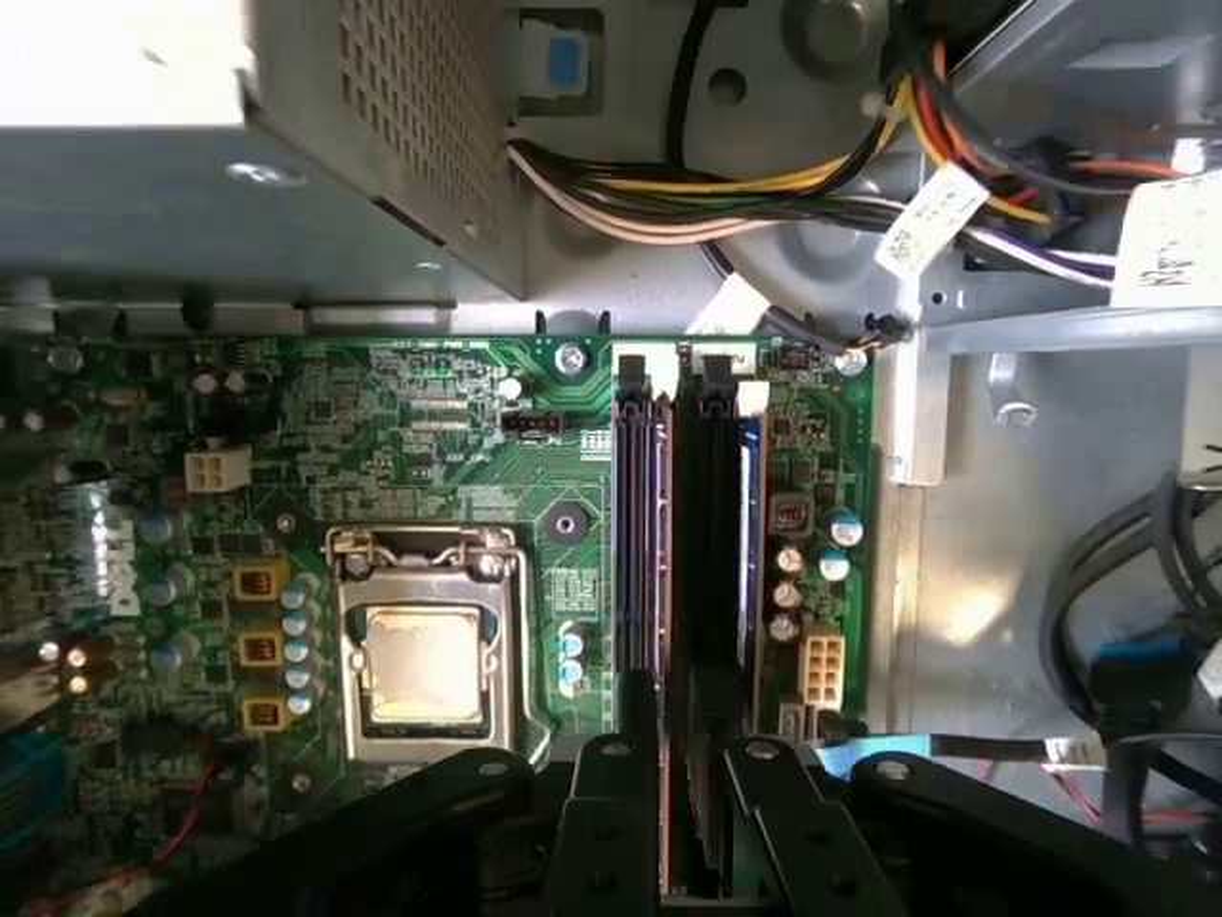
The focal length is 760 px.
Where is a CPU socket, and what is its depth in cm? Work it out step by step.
Pixel: (430, 597)
Edge pixels: (340, 644), (524, 644)
Apparent size = 524 - 340 = 184 px
Actual size ≈ 4.9 cm
Depth = focal length · actual size / apparent size = 760 · 4.9 / 184 = 20.2 cm
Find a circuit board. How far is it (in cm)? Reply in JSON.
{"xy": [325, 554], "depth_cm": 20.1}
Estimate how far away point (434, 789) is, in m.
0.095
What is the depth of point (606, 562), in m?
0.202
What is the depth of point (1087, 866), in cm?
7.7
